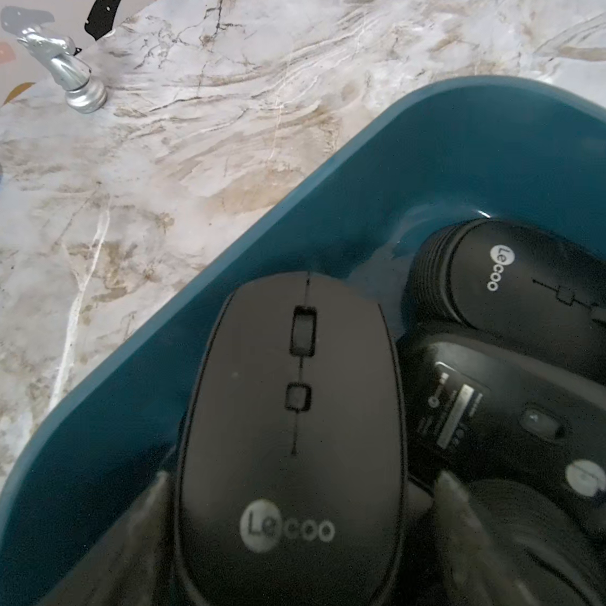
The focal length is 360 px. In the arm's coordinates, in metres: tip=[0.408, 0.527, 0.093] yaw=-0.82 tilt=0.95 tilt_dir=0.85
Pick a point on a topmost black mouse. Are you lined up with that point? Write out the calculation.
Topmost black mouse: pixel (502, 278)
Where the gripper would land if lowered straight down: (307, 495)
Error right in the picture ≈ 0.074 m
Error up in the picture ≈ 0.072 m
Picture right, in the arm's axes = (cos(yaw), sin(yaw)) = (cos(-0.82), sin(-0.82)) = (0.682, -0.731)
Picture up, in the arm's axes = (-sin(yaw), cos(yaw)) = (0.731, 0.682)
Move = error right × picture right + error up × picture up = 0.074 × (0.682, -0.731) + 0.072 × (0.731, 0.682) = (0.103, -0.005) m
Target = tip + move = (0.408, 0.527) + (0.103, -0.005) = (0.511, 0.522) m
Distance to move = √(0.103² + (-0.005)²) = 0.103 m
Lined up (within 0.02 m)? 0.103 ≥ 0.02, so no
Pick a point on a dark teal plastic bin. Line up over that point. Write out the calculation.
Dark teal plastic bin: pixel (506, 147)
Where the gripper would land if lowered straight down: (307, 495)
Error right in the picture ≈ 0.081 m
Error up in the picture ≈ 0.121 m
Picture right, in the arm's axes = (cos(yaw), sin(yaw)) = (cos(-0.82), sin(-0.82)) = (0.682, -0.731)
Picture up, in the arm's axes = (-sin(yaw), cos(yaw)) = (0.731, 0.682)
Move = error right × picture right + error up × picture up = 0.081 × (0.682, -0.731) + 0.121 × (0.731, 0.682) = (0.144, 0.023) m
Target = tip + move = (0.408, 0.527) + (0.144, 0.023) = (0.552, 0.550) m
Distance to move = √(0.144² + 0.023²) = 0.146 m
Already lined up (within 0.02 m)? 0.146 ≥ 0.02, so no
